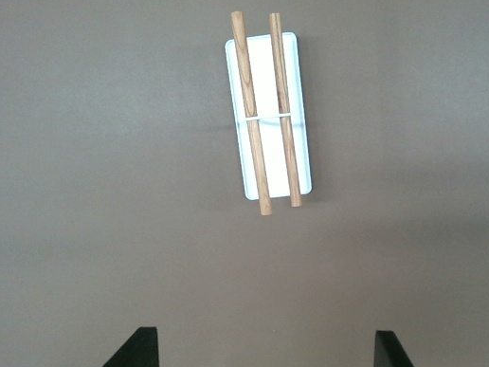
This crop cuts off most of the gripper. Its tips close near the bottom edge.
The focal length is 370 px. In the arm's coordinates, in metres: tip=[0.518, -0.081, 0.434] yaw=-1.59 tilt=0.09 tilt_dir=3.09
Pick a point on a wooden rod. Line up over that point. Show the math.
Wooden rod: at (240, 33)
Going straight down, the gripper lands at: (284, 202)
Error right in the picture ≈ -0.044 m
Error up in the picture ≈ 0.219 m
Picture right, in the arm's axes = (cos(yaw), sin(yaw)) = (cos(-1.59), sin(-1.59)) = (-0.019, -1.000)
Picture up, in the arm's axes = (-sin(yaw), cos(yaw)) = (1.000, -0.019)
Move = error right × picture right + error up × picture up = -0.044 × (-0.019, -1.000) + 0.219 × (1.000, -0.019) = (0.220, 0.040) m
Target = tip + move = (0.518, -0.081) + (0.220, 0.040) = (0.738, -0.041) m
Distance to move = √(0.220² + 0.040²) = 0.224 m
Lined up already (within 0.02 m)? 0.224 ≥ 0.02, so no
